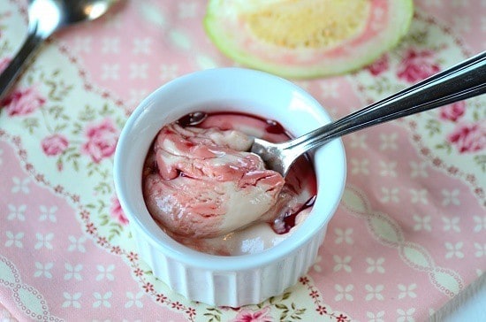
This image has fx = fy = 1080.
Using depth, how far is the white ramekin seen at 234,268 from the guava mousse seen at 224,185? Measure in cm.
3.6 cm

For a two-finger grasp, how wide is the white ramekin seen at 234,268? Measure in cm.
8.9 cm

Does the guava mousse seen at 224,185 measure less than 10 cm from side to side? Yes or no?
Yes

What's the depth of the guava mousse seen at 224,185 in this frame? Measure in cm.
41.7 cm

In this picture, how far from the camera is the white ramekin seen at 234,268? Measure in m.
0.398 m

